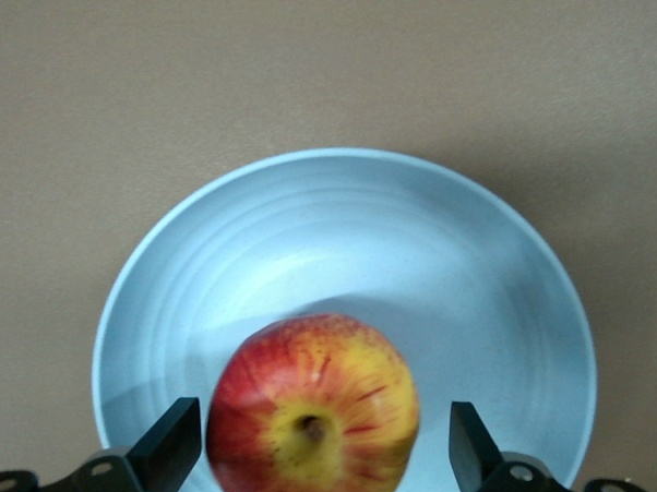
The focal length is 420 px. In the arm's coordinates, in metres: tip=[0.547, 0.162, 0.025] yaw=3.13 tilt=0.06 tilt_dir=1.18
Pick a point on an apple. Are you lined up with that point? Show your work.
Apple: pixel (313, 415)
Spot straight below the gripper: (326, 426)
Error right in the picture ≈ -0.001 m
Error up in the picture ≈ 0.020 m
Picture right, in the arm's axes = (cos(yaw), sin(yaw)) = (cos(3.13), sin(3.13)) = (-1.000, 0.012)
Picture up, in the arm's axes = (-sin(yaw), cos(yaw)) = (-0.012, -1.000)
Move = error right · picture right + error up · picture up = -0.001 · (-1.000, 0.012) + 0.020 · (-0.012, -1.000) = (0.001, -0.020) m
Goal = tip + move = (0.547, 0.162) + (0.001, -0.020) = (0.548, 0.142) m
Distance to move = √(0.001² + (-0.020)²) = 0.02002 m
Lined up (within 0.02 m)? 0.02002 ≥ 0.02, so no
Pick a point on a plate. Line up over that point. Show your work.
Plate: pixel (386, 239)
Spot straight below the gripper: (326, 426)
Error right in the picture ≈ 0.025 m
Error up in the picture ≈ 0.070 m
Picture right, in the arm's axes = (cos(yaw), sin(yaw)) = (cos(3.13), sin(3.13)) = (-1.000, 0.012)
Picture up, in the arm's axes = (-sin(yaw), cos(yaw)) = (-0.012, -1.000)
Move = error right · picture right + error up · picture up = 0.025 · (-1.000, 0.012) + 0.070 · (-0.012, -1.000) = (-0.026, -0.070) m
Goal = tip + move = (0.547, 0.162) + (-0.026, -0.070) = (0.521, 0.092) m
Distance to move = √((-0.026)² + (-0.070)²) = 0.075 m
Lined up before the move (within 0.02 m)? 0.075 ≥ 0.02, so no
